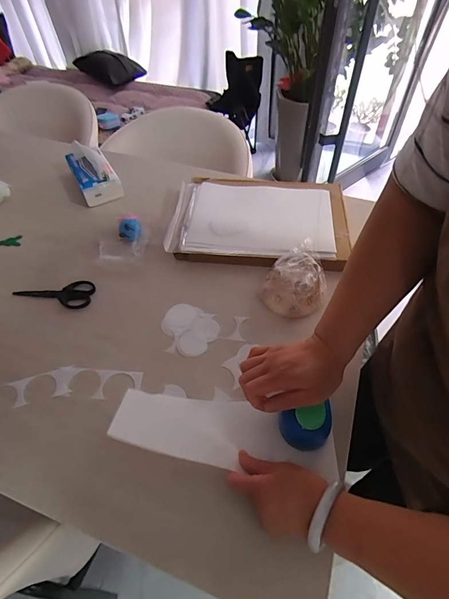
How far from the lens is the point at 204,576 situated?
0.39m

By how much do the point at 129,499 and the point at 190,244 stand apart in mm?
430

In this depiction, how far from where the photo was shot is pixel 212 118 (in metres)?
0.99

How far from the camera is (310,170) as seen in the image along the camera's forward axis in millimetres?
1573

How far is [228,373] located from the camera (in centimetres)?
54.3

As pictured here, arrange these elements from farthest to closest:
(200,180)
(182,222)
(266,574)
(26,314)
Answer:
(200,180)
(182,222)
(26,314)
(266,574)

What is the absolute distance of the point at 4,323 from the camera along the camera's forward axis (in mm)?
617

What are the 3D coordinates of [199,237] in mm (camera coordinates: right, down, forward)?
(-51, -124, 694)

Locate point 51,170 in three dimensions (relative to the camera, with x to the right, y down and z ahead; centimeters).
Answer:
(-45.1, -33.6, 90.8)

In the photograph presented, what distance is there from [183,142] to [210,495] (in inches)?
34.14

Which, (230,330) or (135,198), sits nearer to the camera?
(230,330)

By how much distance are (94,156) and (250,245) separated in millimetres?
415

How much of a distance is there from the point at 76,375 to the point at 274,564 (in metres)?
0.38

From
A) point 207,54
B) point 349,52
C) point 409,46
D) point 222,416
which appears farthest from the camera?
point 207,54

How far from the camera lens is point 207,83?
2182 mm

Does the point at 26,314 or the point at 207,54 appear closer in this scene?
the point at 26,314

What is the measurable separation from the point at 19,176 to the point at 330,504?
95.0 centimetres

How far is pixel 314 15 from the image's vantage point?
143.5cm

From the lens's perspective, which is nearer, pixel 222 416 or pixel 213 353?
pixel 222 416

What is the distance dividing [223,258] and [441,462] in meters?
0.46

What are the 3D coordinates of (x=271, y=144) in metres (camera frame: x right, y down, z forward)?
(0.288, -0.954, 2.143)

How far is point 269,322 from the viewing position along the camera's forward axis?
60.0cm

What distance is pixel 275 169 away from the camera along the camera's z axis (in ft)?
6.55
